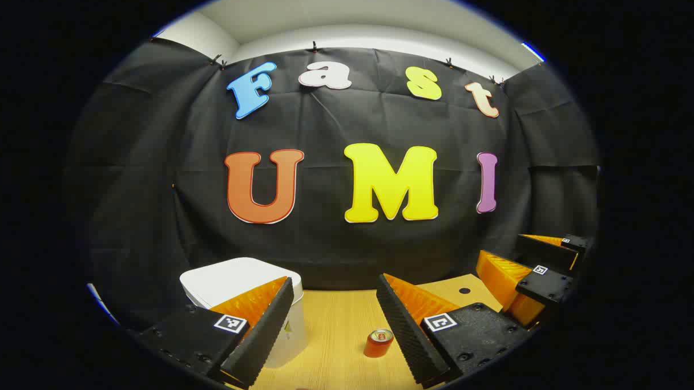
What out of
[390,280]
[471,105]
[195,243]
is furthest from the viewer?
[471,105]

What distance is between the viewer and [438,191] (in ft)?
2.070

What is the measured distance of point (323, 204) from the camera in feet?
1.974

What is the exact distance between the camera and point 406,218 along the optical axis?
2.013 feet

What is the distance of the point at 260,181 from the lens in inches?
23.43

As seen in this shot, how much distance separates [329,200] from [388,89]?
600 millimetres

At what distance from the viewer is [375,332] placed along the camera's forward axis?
329 millimetres

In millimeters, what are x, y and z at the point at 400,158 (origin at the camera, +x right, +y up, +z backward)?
(195, 150, -629)

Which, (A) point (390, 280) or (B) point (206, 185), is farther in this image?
(B) point (206, 185)

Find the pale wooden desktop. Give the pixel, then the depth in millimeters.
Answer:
(340, 341), 354 millimeters

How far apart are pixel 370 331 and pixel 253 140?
2.812ft

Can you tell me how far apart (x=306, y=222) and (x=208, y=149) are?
55.3 centimetres

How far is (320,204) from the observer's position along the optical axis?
23.65 inches

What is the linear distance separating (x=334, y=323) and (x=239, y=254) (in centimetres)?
43.7

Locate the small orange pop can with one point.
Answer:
(378, 342)

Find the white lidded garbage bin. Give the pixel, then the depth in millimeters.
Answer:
(243, 278), 273 millimeters

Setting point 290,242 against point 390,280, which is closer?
point 390,280

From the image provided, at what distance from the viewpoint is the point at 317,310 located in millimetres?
510

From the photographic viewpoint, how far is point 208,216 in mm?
560

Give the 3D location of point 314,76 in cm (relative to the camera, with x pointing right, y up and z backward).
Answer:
(-13.6, 60.3, -64.1)
